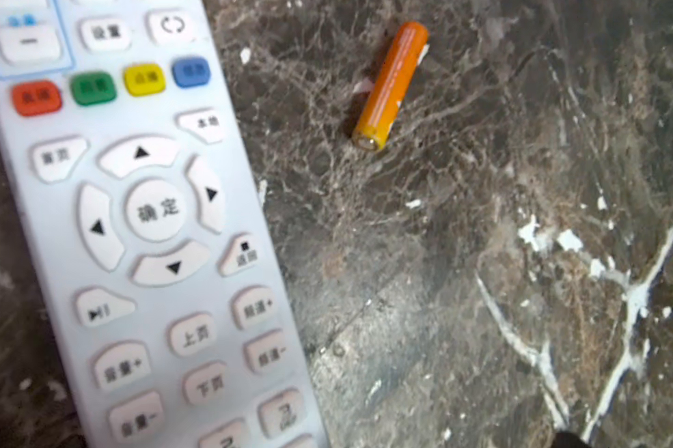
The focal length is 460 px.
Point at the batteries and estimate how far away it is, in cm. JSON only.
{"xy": [389, 87], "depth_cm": 14.4}
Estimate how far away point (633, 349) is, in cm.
20.7
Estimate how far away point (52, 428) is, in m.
0.106
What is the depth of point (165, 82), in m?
0.108
